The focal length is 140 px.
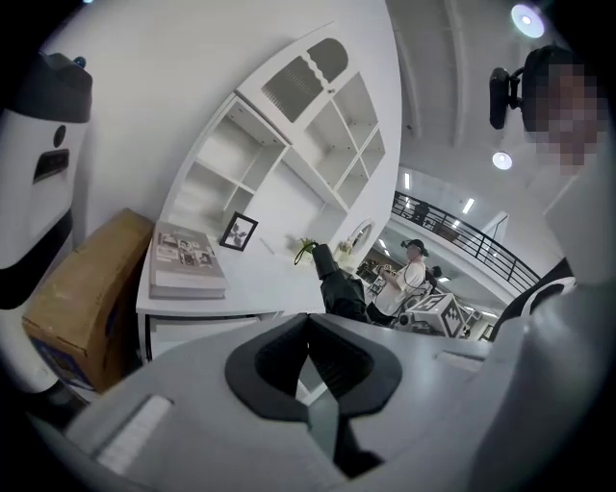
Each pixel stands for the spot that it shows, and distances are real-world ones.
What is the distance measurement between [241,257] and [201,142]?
45.5cm

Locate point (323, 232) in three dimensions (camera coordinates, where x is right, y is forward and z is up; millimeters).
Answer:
(127, 1182, 99)

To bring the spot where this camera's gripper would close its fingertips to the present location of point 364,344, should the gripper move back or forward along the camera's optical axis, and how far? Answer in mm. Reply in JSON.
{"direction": "back", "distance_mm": 48}

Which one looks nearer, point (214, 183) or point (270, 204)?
point (214, 183)

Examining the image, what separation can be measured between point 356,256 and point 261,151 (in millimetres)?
2120

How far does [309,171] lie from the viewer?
0.745 metres

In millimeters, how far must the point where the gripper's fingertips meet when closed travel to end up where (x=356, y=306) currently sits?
97

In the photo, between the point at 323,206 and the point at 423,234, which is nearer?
the point at 323,206

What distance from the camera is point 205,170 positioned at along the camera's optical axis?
1.885 feet

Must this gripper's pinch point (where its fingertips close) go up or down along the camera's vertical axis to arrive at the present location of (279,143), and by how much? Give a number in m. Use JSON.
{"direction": "up", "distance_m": 0.490}

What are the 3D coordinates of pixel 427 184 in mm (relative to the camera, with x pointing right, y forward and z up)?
(3992, 3845, 2015)

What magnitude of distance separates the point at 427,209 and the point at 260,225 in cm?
516.0

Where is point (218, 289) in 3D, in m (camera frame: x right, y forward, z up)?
(-0.207, 0.297, -0.106)

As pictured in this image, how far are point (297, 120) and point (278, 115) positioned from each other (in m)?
0.091

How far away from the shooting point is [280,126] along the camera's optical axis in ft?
1.517

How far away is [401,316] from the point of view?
218mm

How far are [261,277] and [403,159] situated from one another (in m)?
5.695

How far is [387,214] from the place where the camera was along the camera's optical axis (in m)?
2.519

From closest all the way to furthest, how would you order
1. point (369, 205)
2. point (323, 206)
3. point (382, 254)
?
point (323, 206), point (369, 205), point (382, 254)

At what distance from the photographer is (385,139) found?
1325 millimetres

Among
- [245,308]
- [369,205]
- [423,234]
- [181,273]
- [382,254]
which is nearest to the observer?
[181,273]

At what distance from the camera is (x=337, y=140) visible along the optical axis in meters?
0.830

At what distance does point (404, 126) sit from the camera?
337.9cm

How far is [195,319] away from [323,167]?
1.069 m

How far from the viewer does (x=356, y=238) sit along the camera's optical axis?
2.119m

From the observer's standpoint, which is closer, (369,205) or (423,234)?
(369,205)

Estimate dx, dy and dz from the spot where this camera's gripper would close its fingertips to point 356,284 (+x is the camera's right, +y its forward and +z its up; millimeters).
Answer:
(61, 87, -5)
